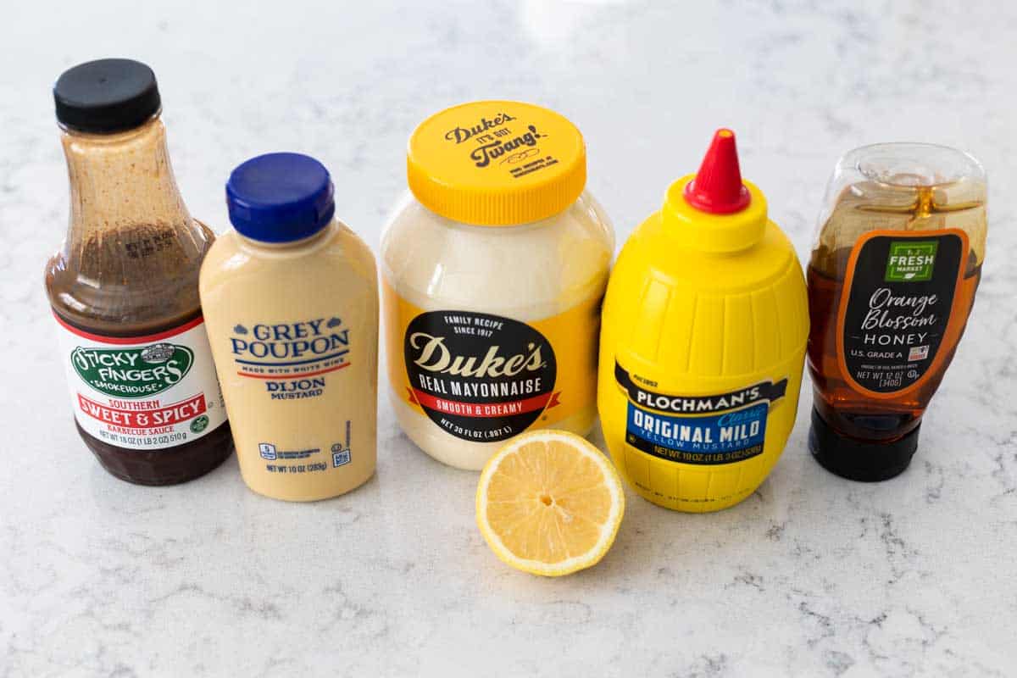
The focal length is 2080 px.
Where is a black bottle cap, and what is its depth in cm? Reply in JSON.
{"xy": [859, 452], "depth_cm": 103.2}
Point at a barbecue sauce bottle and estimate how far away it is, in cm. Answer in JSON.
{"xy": [131, 285], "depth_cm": 97.7}
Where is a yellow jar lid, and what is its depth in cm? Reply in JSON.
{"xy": [495, 163], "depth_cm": 97.2}
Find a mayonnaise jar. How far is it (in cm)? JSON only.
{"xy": [494, 280], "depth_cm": 97.3}
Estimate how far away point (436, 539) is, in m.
1.02
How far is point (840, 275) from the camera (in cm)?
98.0
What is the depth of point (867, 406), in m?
1.02
